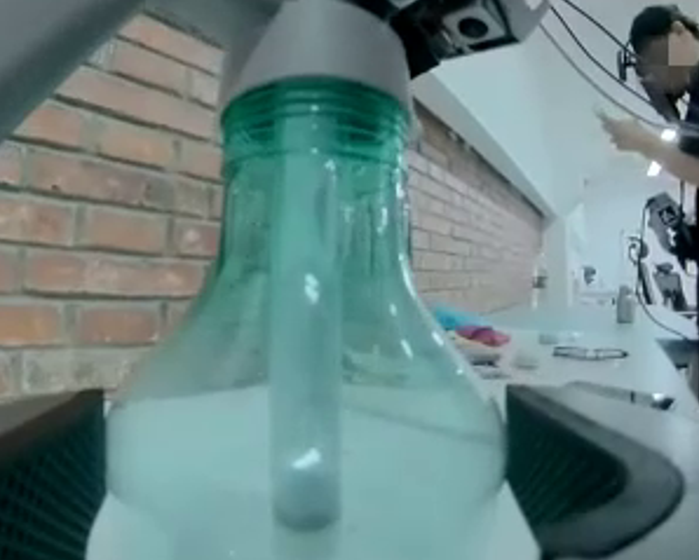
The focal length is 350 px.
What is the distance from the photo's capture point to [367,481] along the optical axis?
3.34 inches

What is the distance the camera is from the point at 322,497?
0.082 meters

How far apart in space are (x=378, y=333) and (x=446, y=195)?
1.164 m

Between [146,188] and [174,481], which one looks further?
[146,188]

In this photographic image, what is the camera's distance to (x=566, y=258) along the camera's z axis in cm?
255.8

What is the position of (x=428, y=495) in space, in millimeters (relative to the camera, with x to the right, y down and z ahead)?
(21, 58, 89)

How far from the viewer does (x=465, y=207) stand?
131.1cm

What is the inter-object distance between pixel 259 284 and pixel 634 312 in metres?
1.517

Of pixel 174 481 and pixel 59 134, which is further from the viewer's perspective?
pixel 59 134

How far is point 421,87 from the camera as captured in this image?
845mm

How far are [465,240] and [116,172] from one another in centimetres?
119.3

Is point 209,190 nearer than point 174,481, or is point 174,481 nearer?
point 174,481

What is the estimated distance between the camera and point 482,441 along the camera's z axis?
10.0cm

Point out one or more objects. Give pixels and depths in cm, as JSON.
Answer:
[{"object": "spray bottle", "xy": [303, 326], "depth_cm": 8.9}]

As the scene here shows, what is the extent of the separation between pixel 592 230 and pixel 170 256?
4.779 m

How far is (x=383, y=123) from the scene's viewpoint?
10.1cm

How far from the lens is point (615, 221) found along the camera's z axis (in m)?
3.710

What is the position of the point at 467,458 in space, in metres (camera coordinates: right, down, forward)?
(0.034, 0.051, 0.096)
